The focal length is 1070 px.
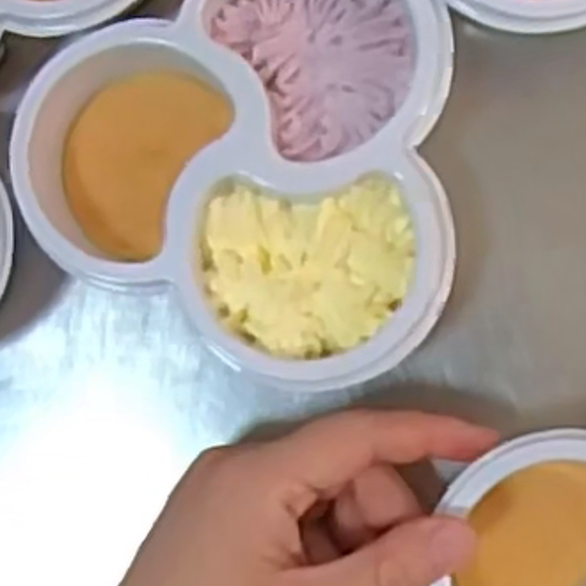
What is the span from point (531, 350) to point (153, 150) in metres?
0.145

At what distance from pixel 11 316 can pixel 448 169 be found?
0.535ft

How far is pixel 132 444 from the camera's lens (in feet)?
1.284

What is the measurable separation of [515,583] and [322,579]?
2.99 inches

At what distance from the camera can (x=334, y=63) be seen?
347mm

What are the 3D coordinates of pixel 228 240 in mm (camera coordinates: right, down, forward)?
(-21, -17, 342)

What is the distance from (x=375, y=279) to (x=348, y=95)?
0.060m

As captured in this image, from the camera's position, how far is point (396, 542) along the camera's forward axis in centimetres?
30.7

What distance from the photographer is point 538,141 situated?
1.199 ft

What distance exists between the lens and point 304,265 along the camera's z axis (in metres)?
0.340

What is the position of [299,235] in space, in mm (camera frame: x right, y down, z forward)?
(2, -18, 341)

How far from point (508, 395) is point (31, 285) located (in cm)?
17.3

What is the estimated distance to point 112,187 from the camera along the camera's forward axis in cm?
36.1

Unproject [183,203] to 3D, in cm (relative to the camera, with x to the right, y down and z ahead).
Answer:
(-3.4, -2.8, 33.1)

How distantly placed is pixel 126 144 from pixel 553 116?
5.68 inches

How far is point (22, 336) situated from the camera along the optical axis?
0.384 metres

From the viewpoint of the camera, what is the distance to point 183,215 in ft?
1.088

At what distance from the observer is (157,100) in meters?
0.360
